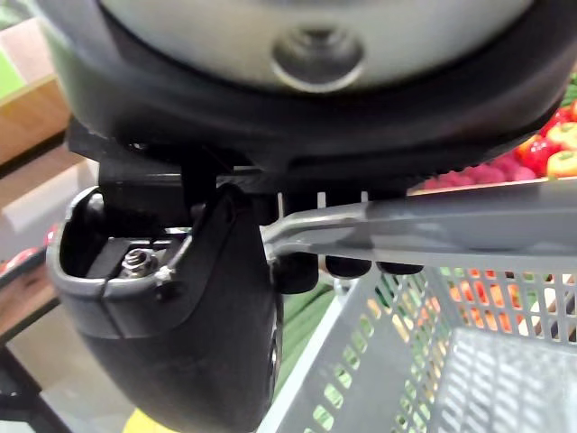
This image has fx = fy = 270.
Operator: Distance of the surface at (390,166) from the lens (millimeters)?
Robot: 61 mm.
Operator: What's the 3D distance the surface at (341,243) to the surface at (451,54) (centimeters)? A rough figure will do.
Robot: 5 cm.
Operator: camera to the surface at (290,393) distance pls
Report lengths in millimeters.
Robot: 176 mm.
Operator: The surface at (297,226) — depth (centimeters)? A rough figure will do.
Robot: 10 cm.
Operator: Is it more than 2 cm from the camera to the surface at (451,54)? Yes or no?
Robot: Yes.
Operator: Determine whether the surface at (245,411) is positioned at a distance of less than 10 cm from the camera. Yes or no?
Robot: Yes.
